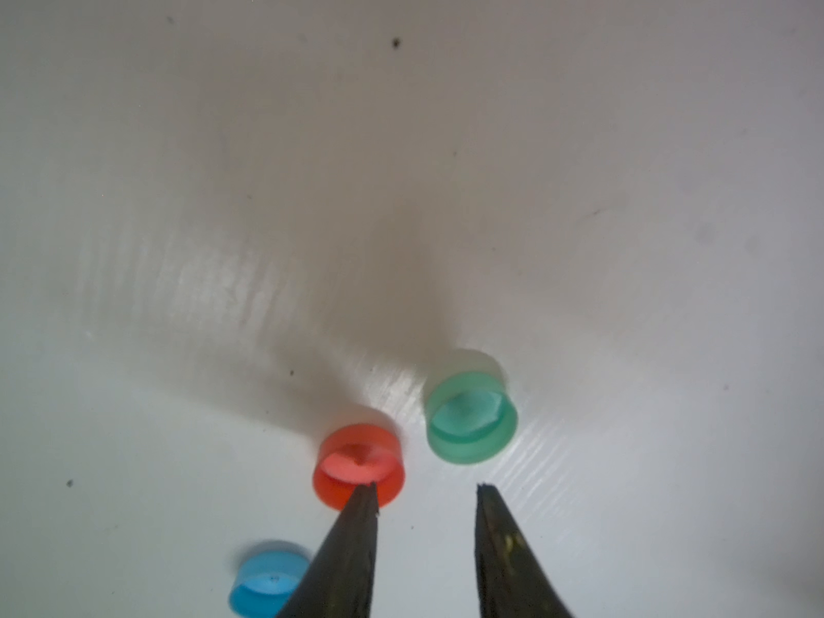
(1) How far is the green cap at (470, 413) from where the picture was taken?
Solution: About 4.0 inches.
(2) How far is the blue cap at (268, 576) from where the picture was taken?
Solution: About 4.6 inches.
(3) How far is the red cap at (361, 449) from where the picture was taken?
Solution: About 3.9 inches.
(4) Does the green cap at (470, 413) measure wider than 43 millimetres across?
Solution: Nope.
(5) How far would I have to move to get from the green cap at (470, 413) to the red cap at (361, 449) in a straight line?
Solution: About 1.3 inches.
